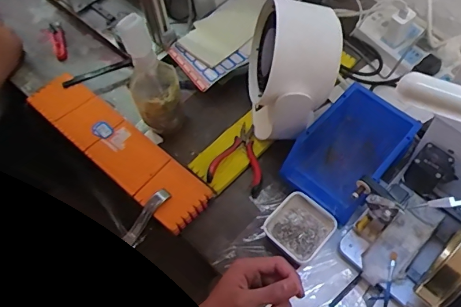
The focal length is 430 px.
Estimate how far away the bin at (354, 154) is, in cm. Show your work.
Edge pixels: (387, 101), (309, 196)
Real size across the view ≈ 18.3 cm
Size in the image = √((387 - 309)² + (196 - 101)²) = 123 px
Distance from the camera = focal length · real size / size in the image = 430 · 18.3 / 123 = 64.0 cm
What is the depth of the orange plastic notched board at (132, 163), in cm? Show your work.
Edge pixels: (45, 84), (197, 215)
Real size across the view ≈ 32.4 cm
Size in the image = √((197 - 45)² + (215 - 84)²) = 201 px
Distance from the camera = focal length · real size / size in the image = 430 · 32.4 / 201 = 69.3 cm
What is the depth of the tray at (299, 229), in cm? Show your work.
Edge pixels: (277, 206), (322, 246)
Real size across the view ≈ 8.5 cm
Size in the image = √((322 - 277)² + (246 - 206)²) = 60 px
Distance from the camera = focal length · real size / size in the image = 430 · 8.5 / 60 = 60.9 cm
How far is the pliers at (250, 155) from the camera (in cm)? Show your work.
Edge pixels: (253, 125), (253, 198)
Real size across the view ≈ 11.4 cm
Size in the image = 198 - 125 = 73 px
Distance from the camera = focal length · real size / size in the image = 430 · 11.4 / 73 = 67.2 cm
